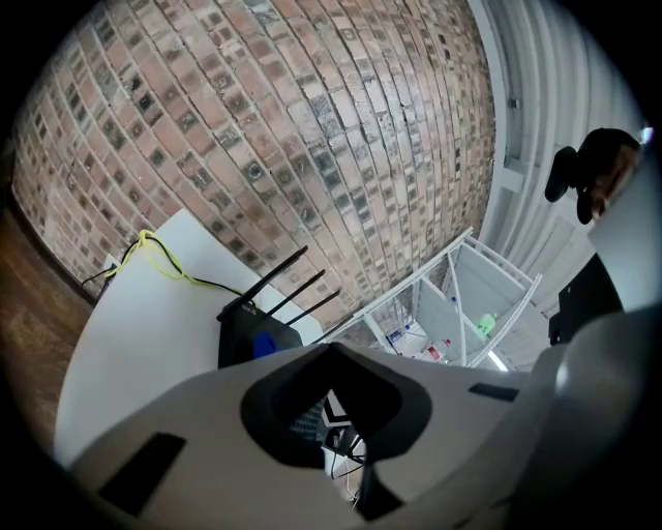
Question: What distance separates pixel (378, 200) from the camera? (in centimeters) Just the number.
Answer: 57.8

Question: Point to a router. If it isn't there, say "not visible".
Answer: (243, 329)

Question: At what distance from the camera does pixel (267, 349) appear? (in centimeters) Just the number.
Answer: 23.9

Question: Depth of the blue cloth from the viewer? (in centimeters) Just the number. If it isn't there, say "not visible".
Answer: not visible

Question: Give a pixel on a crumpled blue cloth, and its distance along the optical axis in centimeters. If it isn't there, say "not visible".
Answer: not visible

